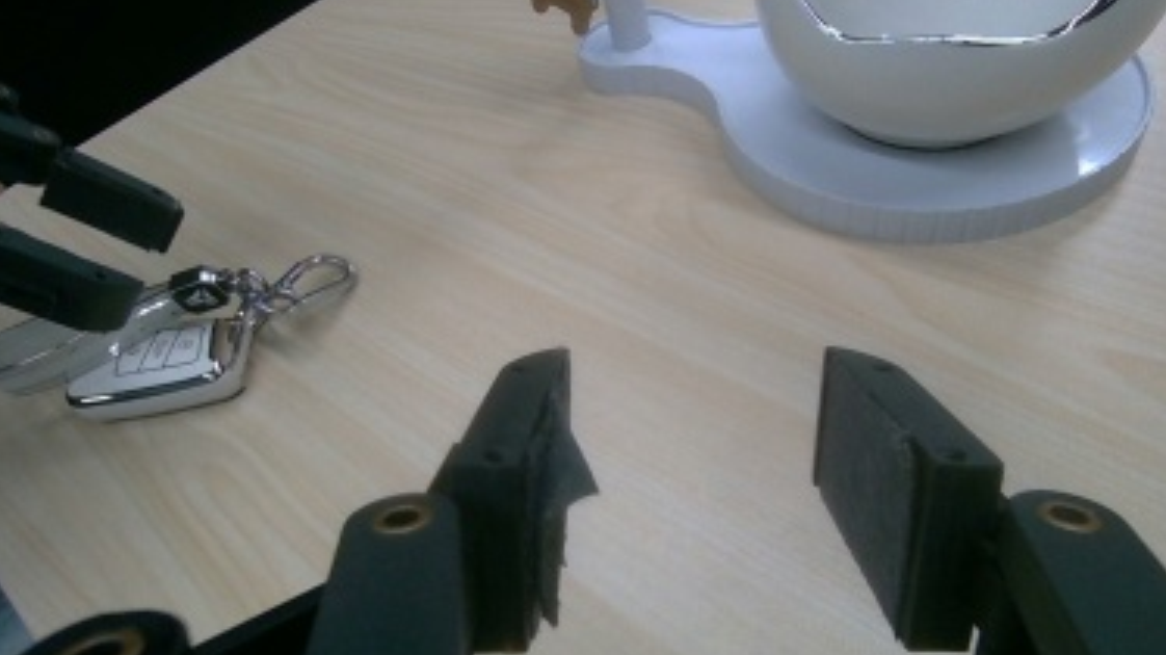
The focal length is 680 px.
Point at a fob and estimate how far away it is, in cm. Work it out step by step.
Location: (179, 372)
Edge pixels: (65, 391), (248, 350)
Span in the image = √((248 - 65)² + (391 - 350)²) = 188 px
Real span ≈ 6.7 cm
Depth = focal length × real span / span in the image = 680 × 6.7 / 188 = 24.2 cm
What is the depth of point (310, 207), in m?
0.33
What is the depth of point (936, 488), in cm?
7.1
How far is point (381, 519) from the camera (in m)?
0.07
